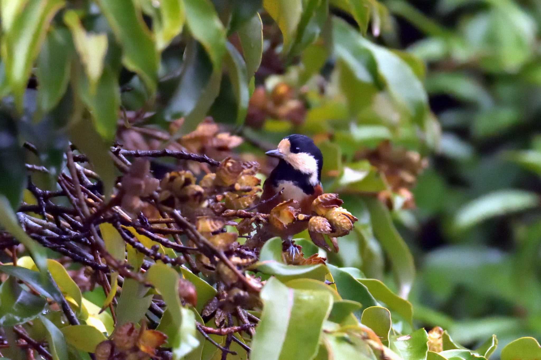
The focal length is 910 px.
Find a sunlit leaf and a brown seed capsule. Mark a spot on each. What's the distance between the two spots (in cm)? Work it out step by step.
Sunlit leaf: at (83, 337), depth ~ 47.7 cm
Brown seed capsule: at (340, 221), depth ~ 46.1 cm
Difference in the image plane ~ 14.7 cm
Depth difference = 47.7 - 46.1 = 1.6 cm
Distance = sqrt(difference in the image plane**2 + depth difference**2) = sqrt(14.7**2 + 1.6**2) = 14.8 cm
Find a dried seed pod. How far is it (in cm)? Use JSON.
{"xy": [177, 181], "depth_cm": 42.6}
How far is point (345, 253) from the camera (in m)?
0.66
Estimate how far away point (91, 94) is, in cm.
39.7
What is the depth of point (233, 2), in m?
0.45
